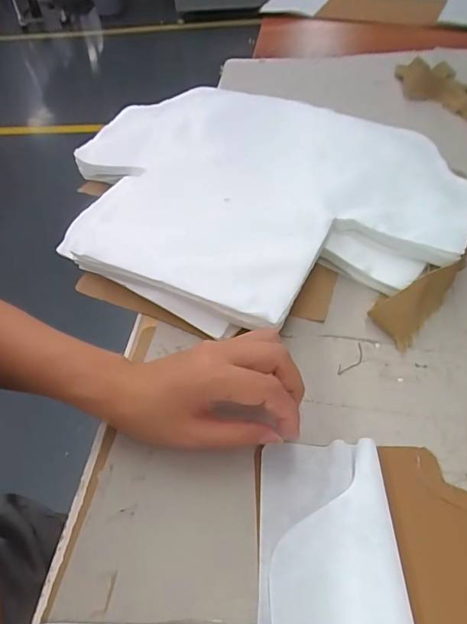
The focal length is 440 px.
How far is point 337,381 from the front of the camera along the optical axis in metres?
0.35

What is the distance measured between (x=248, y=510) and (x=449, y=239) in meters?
0.27

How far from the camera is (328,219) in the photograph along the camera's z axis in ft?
1.31

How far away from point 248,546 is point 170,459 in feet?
0.26

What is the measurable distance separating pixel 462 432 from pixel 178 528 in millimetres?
212

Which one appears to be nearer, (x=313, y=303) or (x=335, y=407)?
(x=335, y=407)

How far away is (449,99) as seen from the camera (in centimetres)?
57.4

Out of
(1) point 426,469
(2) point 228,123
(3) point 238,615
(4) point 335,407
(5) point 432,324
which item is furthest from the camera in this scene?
(2) point 228,123

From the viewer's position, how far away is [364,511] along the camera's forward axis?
27.8 centimetres

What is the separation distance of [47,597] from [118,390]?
134mm

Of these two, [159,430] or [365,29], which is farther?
[365,29]

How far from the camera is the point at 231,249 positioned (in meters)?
0.39

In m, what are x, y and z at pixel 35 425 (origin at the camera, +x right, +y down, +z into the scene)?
(-0.214, 0.123, 0.471)

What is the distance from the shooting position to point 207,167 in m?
0.47

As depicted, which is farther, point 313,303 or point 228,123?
point 228,123

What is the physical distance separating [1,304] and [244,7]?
8.782 feet

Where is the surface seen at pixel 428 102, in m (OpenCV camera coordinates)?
(0.251, -0.270, 0.584)

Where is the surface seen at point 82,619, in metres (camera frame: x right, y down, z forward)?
(-0.091, 0.184, 0.260)

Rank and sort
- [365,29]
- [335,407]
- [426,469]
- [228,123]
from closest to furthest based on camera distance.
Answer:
[426,469]
[335,407]
[228,123]
[365,29]

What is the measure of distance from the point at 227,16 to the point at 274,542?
9.189 ft

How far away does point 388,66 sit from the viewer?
640 millimetres

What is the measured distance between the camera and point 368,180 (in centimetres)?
43.3

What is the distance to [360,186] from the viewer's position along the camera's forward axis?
1.401 ft
